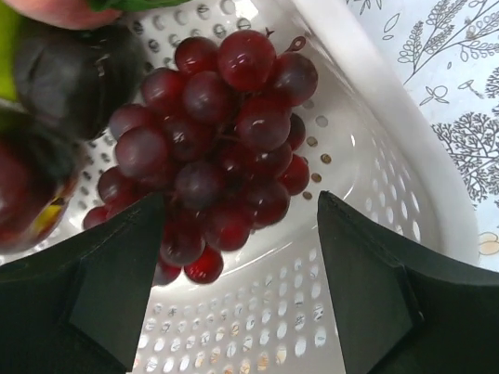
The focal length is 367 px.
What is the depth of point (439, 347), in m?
0.06
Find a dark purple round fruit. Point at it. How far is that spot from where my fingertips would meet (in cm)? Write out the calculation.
Where the fingertips would meet: pixel (240, 202), depth ≈ 14.9 cm
Dark purple round fruit: pixel (77, 78), depth ≈ 14.7 cm
Ahead = object depth - fingertip depth = 14.7 - 14.9 = -0.2 cm
Right of the fingertips ≈ -6.6 cm
Down from the fingertips ≈ -5.0 cm
Straight-line distance = √(ahead² + right² + down²) = √((-0.2)² + (-6.6)² + (-5.0)²) = 8.3 cm
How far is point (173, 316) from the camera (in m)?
0.24
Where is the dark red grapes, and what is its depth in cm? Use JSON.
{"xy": [217, 134], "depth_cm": 15.5}
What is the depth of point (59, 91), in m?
0.15
